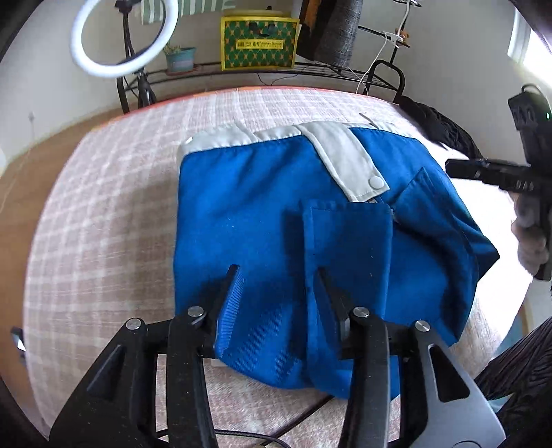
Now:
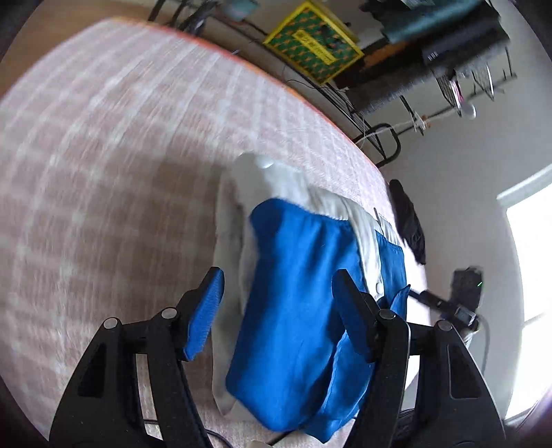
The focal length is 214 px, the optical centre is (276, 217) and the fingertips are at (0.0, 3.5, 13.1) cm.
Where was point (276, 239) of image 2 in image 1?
[191, 182]
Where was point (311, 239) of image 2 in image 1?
[237, 168]
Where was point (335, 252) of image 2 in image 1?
[275, 165]
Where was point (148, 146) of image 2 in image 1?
[137, 183]
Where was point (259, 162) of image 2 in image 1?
[183, 144]
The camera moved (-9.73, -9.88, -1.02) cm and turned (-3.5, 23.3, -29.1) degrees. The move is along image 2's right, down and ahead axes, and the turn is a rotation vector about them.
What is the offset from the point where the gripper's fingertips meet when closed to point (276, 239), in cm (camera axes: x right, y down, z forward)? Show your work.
Match in image 1: (191, 182)
Lens distortion: small
Without the rotation = (191, 182) rotated by (3.5, -23.3, 29.1) degrees = (109, 83)
Shift in x = 109 − 276 = -167 px
Pixels from centre = 109 − 276 = -167 px
Depth = (focal length × move right − pixels from centre × move ahead) ÷ shift = (214 × (-9.73) − (-167) × (-1.02)) ÷ (-167) = (-2082.22 − 170.34) ÷ (-167) = -2252.56 ÷ (-167) = 13.5 cm
Right of the camera = (x − centre x) × depth ÷ focal length = (276 − 276) × 13.5 ÷ 214 = 0.0 cm
Down from the camera = (y − centre y) × depth ÷ focal length = (239 − 217) × 13.5 ÷ 214 = 1.4 cm
Offset = (right, down, depth) − fingertips = (0.0, 1.4, 13.5) − (0.0, 3.5, 13.1) = (0.0, -2.1, 0.4) cm
Between the fingers? no
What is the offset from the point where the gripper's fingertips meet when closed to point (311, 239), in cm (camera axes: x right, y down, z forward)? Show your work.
Match in image 1: (237, 168)
Lens distortion: small
Without the rotation = (237, 168) rotated by (3.5, -23.3, 29.1) degrees = (177, 107)
Shift in x = 177 − 311 = -134 px
Pixels from centre = 177 − 276 = -99 px
Depth = (focal length × move right − pixels from centre × move ahead) ÷ shift = (214 × (-9.73) − (-99) × (-1.02)) ÷ (-134) = (-2082.22 − 100.98) ÷ (-134) = -2183.2 ÷ (-134) = 16.3 cm
Right of the camera = (x − centre x) × depth ÷ focal length = (311 − 276) × 16.3 ÷ 214 = 2.7 cm
Down from the camera = (y − centre y) × depth ÷ focal length = (239 − 217) × 16.3 ÷ 214 = 1.7 cm
Offset = (right, down, depth) − fingertips = (2.7, 1.7, 16.3) − (0.0, 3.5, 13.1) = (2.7, -1.8, 3.2) cm
Between the fingers? no
